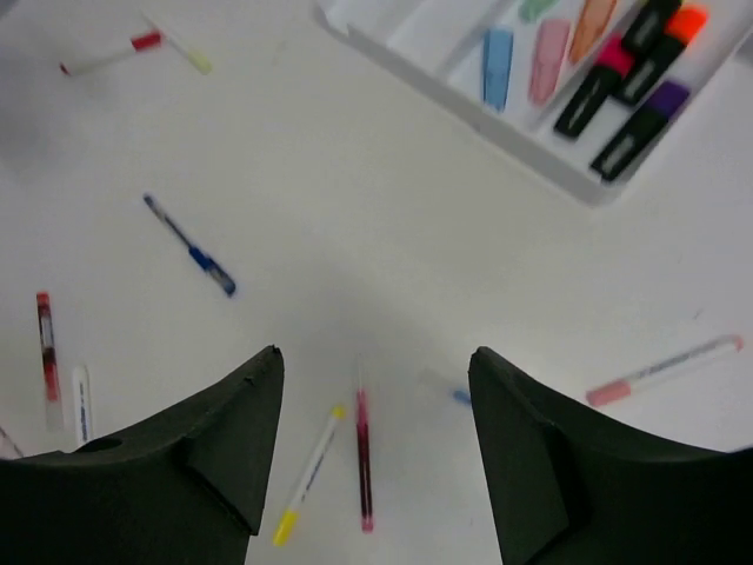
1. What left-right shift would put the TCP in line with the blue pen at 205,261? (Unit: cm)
left: 16.8 cm
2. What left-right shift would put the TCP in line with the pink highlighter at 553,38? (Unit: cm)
right: 16.4 cm
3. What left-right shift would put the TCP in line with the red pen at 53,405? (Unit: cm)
left: 32.1 cm
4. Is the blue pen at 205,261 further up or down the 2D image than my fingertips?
up
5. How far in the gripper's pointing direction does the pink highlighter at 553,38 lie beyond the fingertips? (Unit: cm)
about 37.4 cm
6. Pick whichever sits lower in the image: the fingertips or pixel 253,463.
pixel 253,463
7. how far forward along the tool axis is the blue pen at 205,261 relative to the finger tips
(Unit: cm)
about 23.2 cm
